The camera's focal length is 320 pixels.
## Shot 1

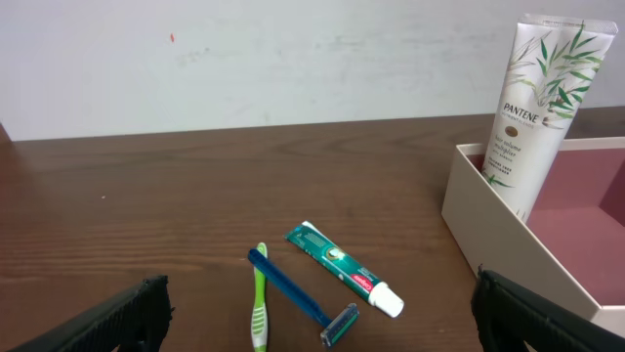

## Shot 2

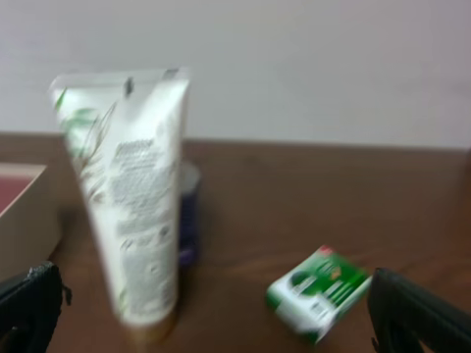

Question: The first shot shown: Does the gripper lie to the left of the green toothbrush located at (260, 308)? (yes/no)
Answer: No

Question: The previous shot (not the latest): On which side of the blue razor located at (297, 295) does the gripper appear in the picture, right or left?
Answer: Right

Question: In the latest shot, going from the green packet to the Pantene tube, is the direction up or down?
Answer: Up

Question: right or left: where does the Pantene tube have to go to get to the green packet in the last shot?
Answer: Right

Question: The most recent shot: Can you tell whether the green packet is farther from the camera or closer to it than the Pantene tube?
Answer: Farther

